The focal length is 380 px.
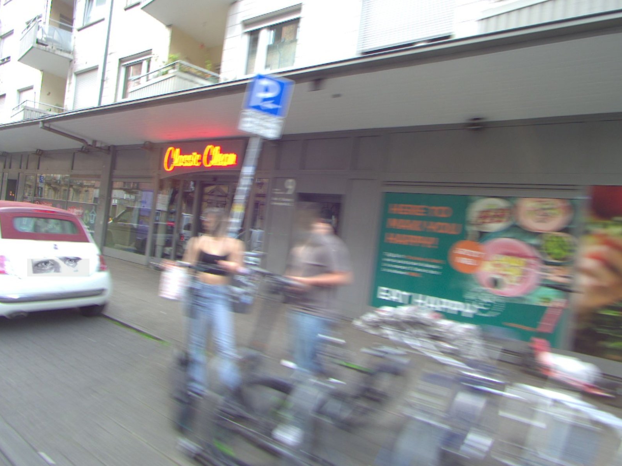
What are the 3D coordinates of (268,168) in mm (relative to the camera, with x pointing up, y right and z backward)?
(1347, -933, -8332)

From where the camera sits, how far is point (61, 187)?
671 inches

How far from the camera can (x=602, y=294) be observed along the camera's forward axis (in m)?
5.10

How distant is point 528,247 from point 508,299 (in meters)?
0.75

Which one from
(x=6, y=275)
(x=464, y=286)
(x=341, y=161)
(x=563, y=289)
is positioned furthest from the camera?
(x=341, y=161)

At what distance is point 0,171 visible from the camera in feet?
56.5

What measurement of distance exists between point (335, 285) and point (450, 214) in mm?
3936

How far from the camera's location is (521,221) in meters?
5.66

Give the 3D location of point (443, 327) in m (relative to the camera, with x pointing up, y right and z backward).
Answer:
(-1.34, 1.92, -5.66)

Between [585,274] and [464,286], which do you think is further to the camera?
[464,286]

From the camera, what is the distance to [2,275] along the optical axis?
4131 mm

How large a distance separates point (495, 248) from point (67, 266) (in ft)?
19.3

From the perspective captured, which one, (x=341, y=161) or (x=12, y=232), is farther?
(x=341, y=161)

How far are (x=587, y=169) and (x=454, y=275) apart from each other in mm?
2170

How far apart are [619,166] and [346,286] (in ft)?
14.6

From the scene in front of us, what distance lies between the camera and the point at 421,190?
6434 millimetres

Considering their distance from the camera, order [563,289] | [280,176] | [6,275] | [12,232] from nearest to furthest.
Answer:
[6,275] → [12,232] → [563,289] → [280,176]

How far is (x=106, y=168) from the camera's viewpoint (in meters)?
11.8

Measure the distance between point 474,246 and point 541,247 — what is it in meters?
0.85

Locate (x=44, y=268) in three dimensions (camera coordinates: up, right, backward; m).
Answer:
(-0.41, -3.19, -4.42)

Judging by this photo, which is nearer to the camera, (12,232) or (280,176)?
(12,232)

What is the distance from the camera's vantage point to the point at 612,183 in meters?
5.13

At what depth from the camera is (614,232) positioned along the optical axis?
5.10m
